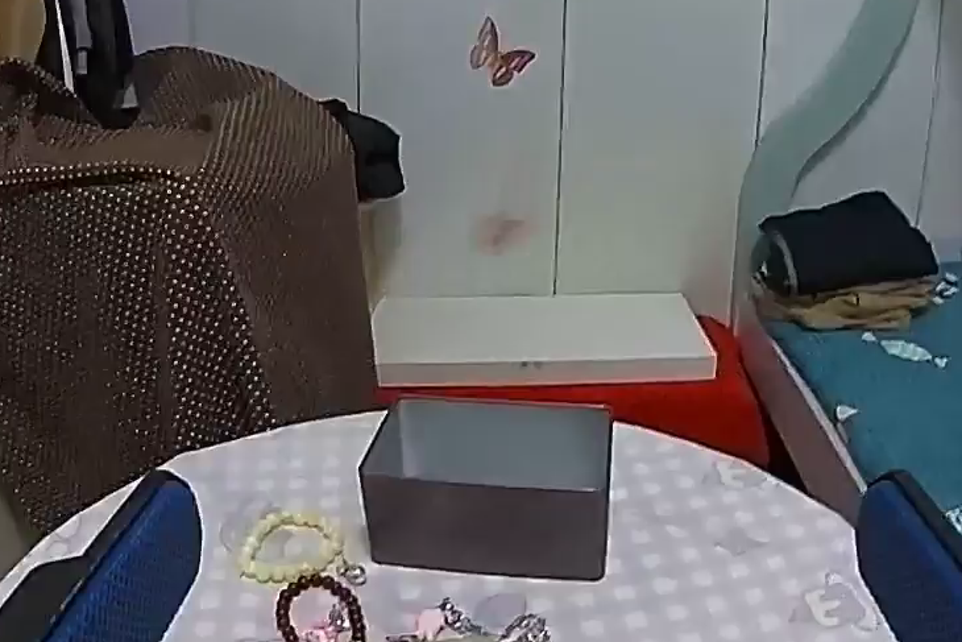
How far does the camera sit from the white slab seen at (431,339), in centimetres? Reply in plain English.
From the viewpoint of this photo, the white slab seen at (431,339) is 147.1 centimetres away.
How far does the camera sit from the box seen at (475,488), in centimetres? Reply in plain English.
From the viewpoint of this photo, the box seen at (475,488) is 43.4 centimetres away.
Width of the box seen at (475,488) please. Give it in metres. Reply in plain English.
The width of the box seen at (475,488) is 0.138 metres.
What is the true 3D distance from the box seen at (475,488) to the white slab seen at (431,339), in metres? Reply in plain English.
The distance from the box seen at (475,488) to the white slab seen at (431,339) is 1.048 metres.
